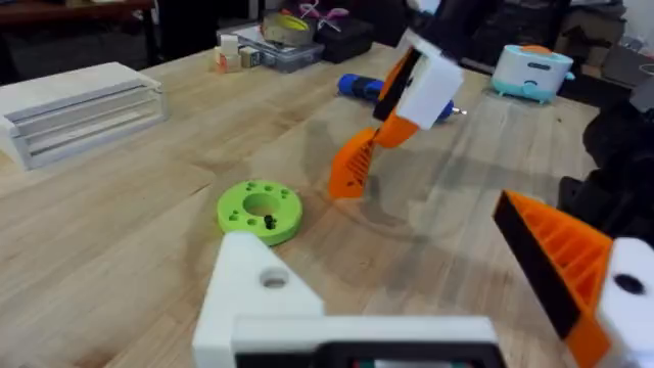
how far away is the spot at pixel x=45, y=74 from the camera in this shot Around 242.2cm.
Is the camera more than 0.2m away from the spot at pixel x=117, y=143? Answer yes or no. Yes.
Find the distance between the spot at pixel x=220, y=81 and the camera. Around 66.7cm.
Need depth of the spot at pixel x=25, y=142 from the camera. Around 40.2cm.
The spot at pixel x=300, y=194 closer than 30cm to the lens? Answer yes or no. No.
